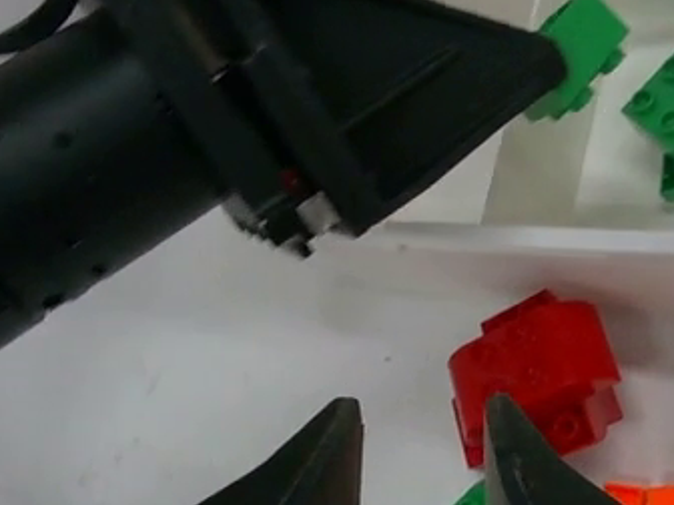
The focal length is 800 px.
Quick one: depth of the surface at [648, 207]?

31.4 cm

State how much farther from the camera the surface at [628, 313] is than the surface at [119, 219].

11.2 cm

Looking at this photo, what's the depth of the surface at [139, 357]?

52.3 cm

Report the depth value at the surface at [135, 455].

49.1 cm

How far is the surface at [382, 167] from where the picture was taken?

20.4 cm

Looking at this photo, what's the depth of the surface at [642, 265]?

23.1 cm

